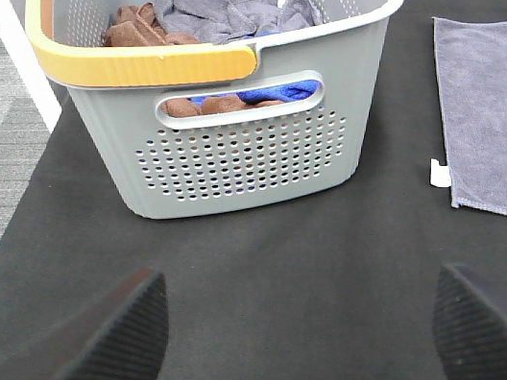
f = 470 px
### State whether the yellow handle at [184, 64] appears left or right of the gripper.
left

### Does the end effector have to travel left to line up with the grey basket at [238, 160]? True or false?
true

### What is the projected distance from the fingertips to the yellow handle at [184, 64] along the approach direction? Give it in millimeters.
202 mm

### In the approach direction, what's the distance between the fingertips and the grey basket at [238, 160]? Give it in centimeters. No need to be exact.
27 cm

